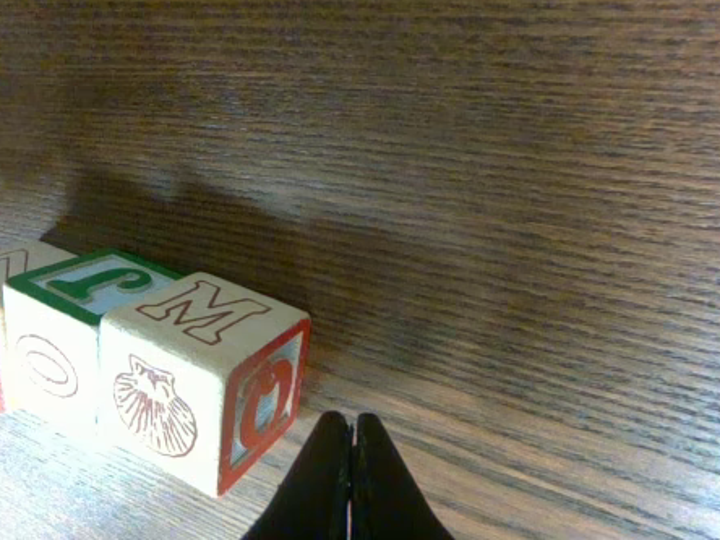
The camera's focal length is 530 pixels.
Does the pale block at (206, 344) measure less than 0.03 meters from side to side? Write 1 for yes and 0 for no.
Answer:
0
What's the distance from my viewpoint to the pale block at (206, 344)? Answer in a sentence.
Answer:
The distance between the lens and the pale block at (206, 344) is 0.097 meters.
